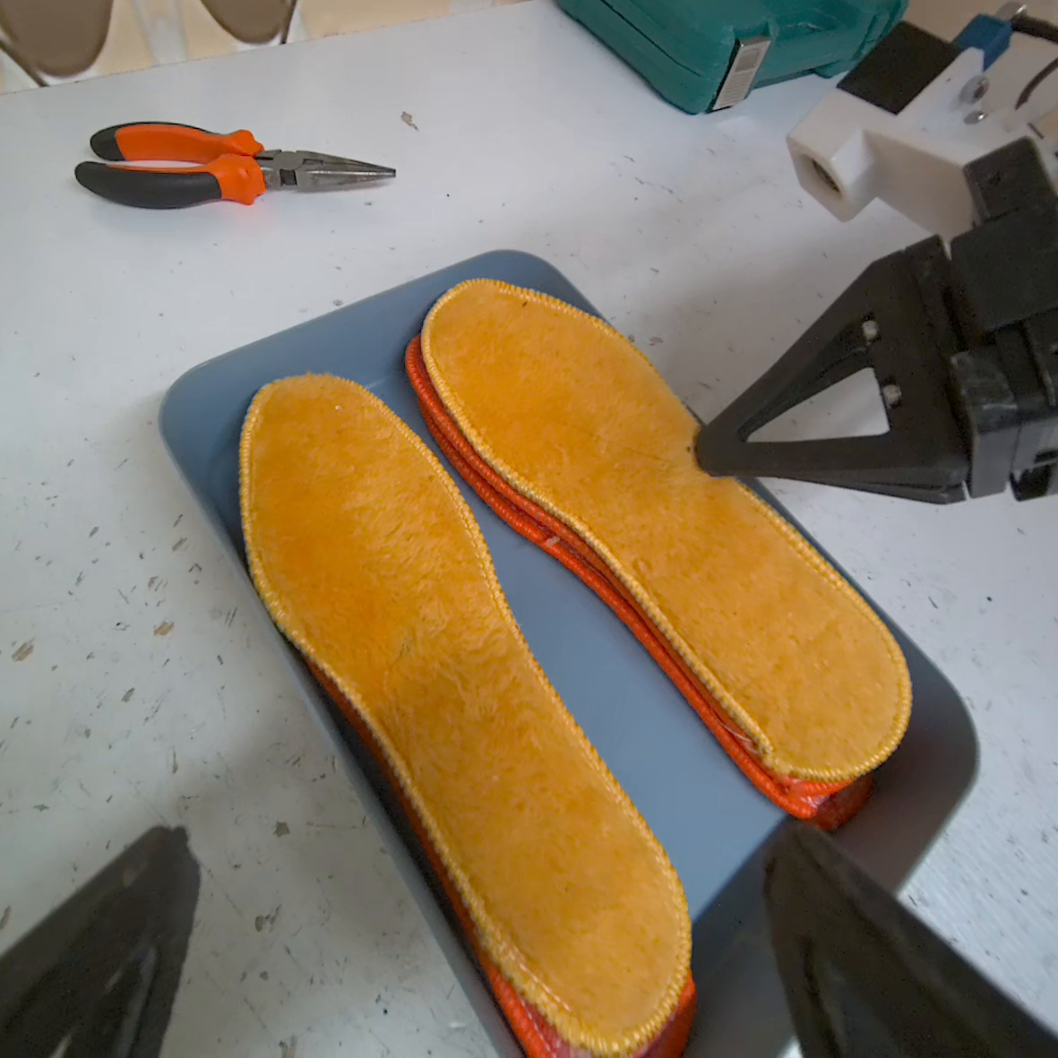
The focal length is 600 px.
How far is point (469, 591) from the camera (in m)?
0.214
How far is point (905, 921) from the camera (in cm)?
7.2
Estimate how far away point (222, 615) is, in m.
0.227
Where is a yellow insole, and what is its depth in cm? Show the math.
Position in the image: (371, 567)
Opposite edges: (383, 756), (539, 668)
Span in the image = √((539 − 383)² + (756 − 668)²) = 179 px
Physical span ≈ 5.8 cm
Depth = focal length × physical span ÷ span in the image = 600 × 5.8 ÷ 179 = 19.4 cm
